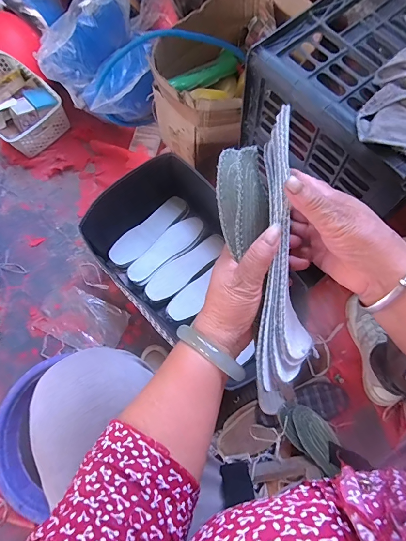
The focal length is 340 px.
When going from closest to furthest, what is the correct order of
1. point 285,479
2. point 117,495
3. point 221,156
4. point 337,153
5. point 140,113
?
point 117,495
point 221,156
point 337,153
point 285,479
point 140,113

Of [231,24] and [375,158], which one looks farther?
[231,24]

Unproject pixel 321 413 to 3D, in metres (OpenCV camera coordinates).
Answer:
(0.252, 0.304, 0.723)

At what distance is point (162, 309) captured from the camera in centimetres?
78.7

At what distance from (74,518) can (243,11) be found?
3.378 feet

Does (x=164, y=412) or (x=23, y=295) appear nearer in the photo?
(x=164, y=412)

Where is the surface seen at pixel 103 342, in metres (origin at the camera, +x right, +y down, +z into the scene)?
(-0.237, 0.173, 0.811)

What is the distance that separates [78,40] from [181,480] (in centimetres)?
89.0

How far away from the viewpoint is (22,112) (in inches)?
36.64

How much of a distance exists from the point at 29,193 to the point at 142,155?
336mm

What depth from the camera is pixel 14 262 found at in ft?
2.879

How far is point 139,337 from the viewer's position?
0.818m

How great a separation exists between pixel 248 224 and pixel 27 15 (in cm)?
104.9

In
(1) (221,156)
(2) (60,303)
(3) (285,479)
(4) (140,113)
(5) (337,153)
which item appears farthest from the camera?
(4) (140,113)

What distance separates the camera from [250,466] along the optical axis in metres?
0.687

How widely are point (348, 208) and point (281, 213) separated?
5.5 cm

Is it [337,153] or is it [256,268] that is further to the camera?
[337,153]

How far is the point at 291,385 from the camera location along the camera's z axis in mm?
728

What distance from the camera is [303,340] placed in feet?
1.080

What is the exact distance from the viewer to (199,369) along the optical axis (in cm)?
29.0

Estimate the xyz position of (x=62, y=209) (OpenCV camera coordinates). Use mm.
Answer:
(-388, -169, 937)

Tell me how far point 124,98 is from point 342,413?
0.905 m

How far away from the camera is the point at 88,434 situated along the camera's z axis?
1.032 feet
